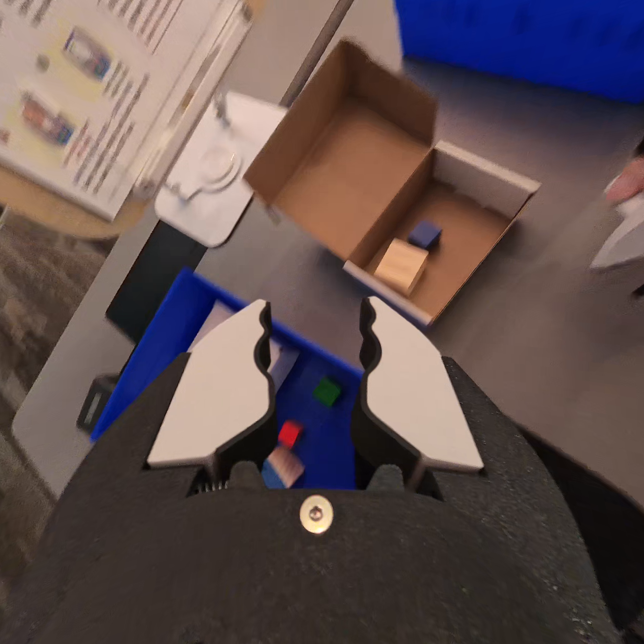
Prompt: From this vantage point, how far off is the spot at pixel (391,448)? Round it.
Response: 7 cm

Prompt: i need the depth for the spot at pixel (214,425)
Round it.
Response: 7 cm

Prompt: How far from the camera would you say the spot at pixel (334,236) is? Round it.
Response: 29 cm

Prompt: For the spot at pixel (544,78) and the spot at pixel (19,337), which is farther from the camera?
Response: The spot at pixel (19,337)

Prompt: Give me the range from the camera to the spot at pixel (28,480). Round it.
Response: 148 cm

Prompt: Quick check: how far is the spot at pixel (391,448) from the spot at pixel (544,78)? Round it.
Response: 43 cm

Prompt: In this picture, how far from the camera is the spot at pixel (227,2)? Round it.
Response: 25 cm

